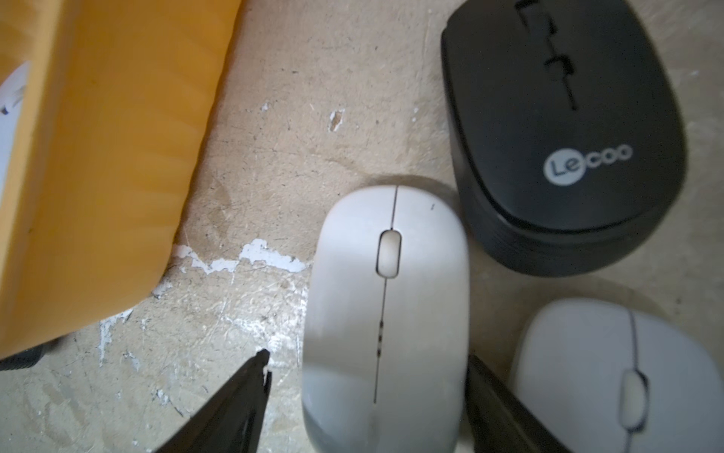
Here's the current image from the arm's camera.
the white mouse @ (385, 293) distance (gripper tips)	3.2 cm.
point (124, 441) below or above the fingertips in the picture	Below.
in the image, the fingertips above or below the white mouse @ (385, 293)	Below.
